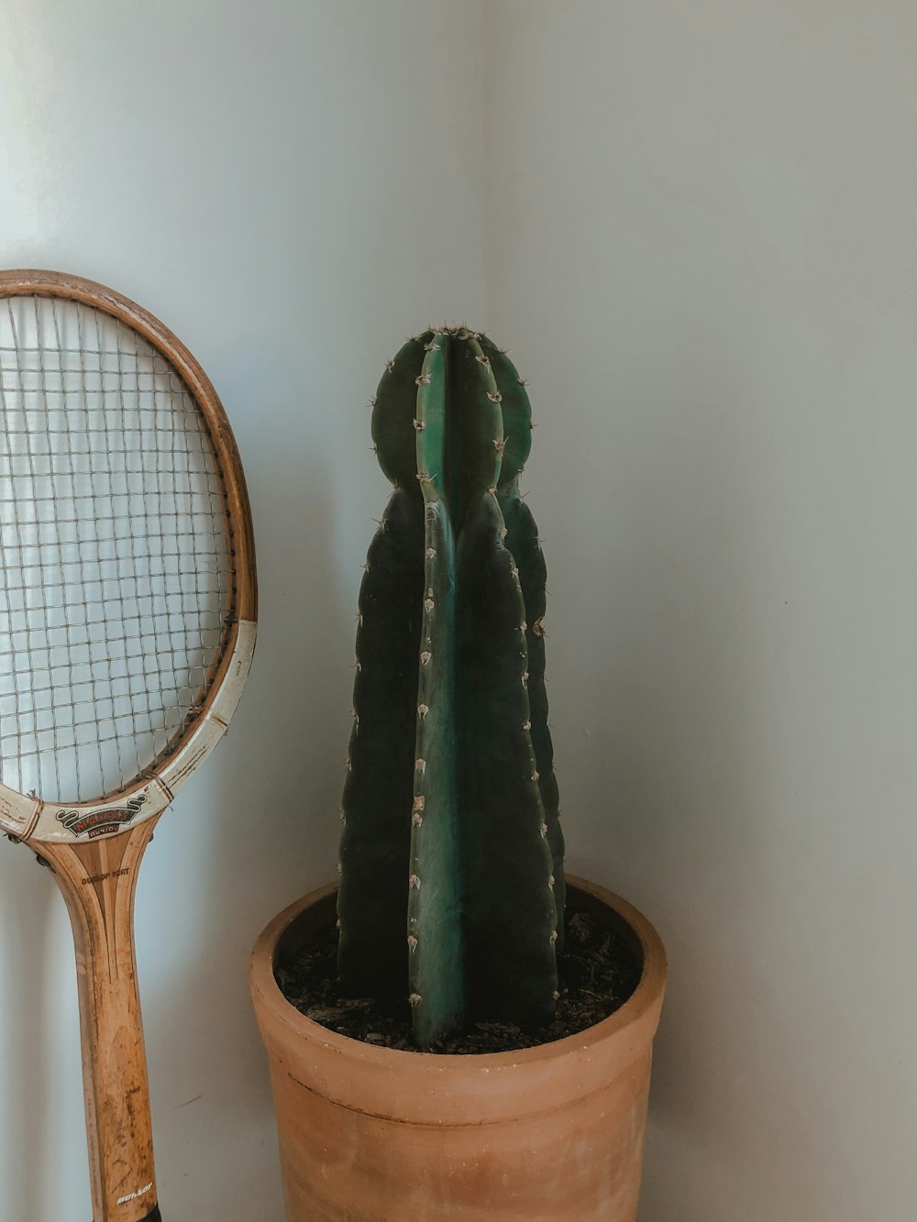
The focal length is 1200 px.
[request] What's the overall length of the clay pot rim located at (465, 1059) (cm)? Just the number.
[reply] 20.3
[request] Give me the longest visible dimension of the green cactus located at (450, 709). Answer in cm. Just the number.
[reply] 36.2
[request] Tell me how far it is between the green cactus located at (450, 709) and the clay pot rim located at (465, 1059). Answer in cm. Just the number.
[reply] 16.7
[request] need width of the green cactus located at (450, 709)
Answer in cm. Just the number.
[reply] 9.6
